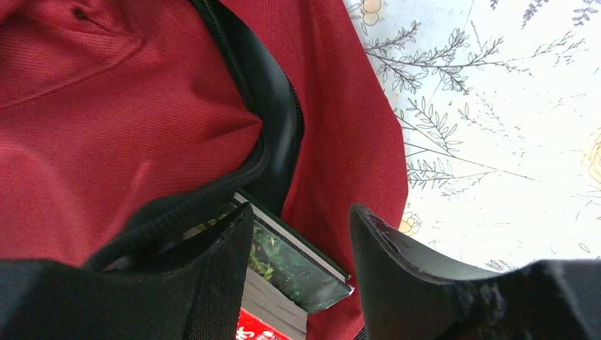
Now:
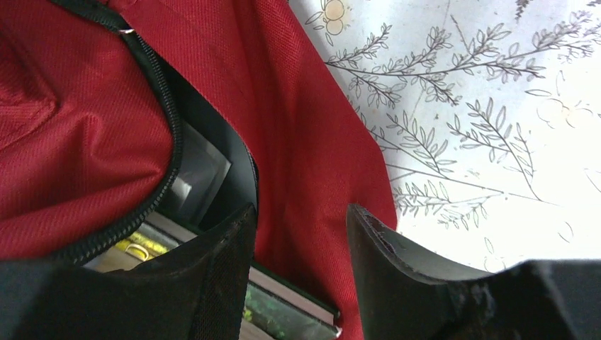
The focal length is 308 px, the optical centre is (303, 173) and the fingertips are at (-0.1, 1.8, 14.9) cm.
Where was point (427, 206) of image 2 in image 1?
[434, 180]
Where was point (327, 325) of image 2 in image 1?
[343, 283]
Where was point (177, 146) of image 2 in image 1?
[251, 100]
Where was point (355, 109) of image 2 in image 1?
[383, 93]
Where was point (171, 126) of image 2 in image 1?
[237, 76]
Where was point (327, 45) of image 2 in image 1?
[362, 34]
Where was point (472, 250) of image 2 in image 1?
[468, 219]
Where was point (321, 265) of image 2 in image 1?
[340, 230]
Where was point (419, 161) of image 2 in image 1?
[431, 141]
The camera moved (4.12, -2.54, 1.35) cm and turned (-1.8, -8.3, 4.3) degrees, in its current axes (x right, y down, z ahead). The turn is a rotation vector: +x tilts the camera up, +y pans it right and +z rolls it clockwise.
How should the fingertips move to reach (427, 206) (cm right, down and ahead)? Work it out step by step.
Same point in image 1: (434, 180)
Lens distortion: small
Corrected for the turn = (434, 180) rotated by (1.8, 8.3, -4.3) degrees = (490, 158)
Disparity in x = 490 - 427 = 63 px
Pixels from centre = 490 - 303 = 187 px
Depth = (focal length × move right - pixels from centre × move ahead) / disparity = (308 × 4.12 - 187 × 1.35) / 63 = (1268.96 - 252.45) / 63 = 1016.51 / 63 = 16.1 cm
Right of the camera = (x - centre x) × depth / focal length = (427 - 303) × 16.1 / 308 = 6.5 cm
Down from the camera = (y - centre y) × depth / focal length = (206 - 173) × 16.1 / 308 = 1.7 cm
From the fingertips = (right, down, depth) - fingertips = (6.5, 1.7, 16.1) - (-0.1, 1.8, 14.9) = (6.6, -0.1, 1.2) cm
If I closed now, would that point be between the fingertips? no
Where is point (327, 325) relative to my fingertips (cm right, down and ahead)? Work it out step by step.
Same point in image 1: (343, 283)
Lens distortion: small
Corrected for the turn = (343, 283) rotated by (1.8, 8.3, -4.3) degrees = (397, 270)
Disparity in x = 397 - 327 = 70 px
Pixels from centre = 397 - 303 = 94 px
Depth = (focal length × move right - pixels from centre × move ahead) / disparity = (308 × 4.12 - 94 × 1.35) / 70 = (1268.96 - 126.9) / 70 = 1142.06 / 70 = 16.3 cm
Right of the camera = (x - centre x) × depth / focal length = (327 - 303) × 16.3 / 308 = 1.3 cm
Down from the camera = (y - centre y) × depth / focal length = (325 - 173) × 16.3 / 308 = 8.0 cm
From the fingertips = (right, down, depth) - fingertips = (1.3, 8.0, 16.3) - (-0.1, 1.8, 14.9) = (1.4, 6.2, 1.4) cm
If I closed now, would that point be between the fingertips? no
